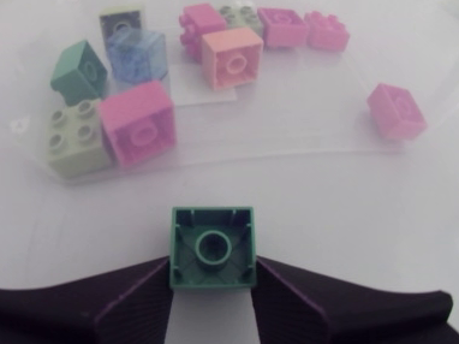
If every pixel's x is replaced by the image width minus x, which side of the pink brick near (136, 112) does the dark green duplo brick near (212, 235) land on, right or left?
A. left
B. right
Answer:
A
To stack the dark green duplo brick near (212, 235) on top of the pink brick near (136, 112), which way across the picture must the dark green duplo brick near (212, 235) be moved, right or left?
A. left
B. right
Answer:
A
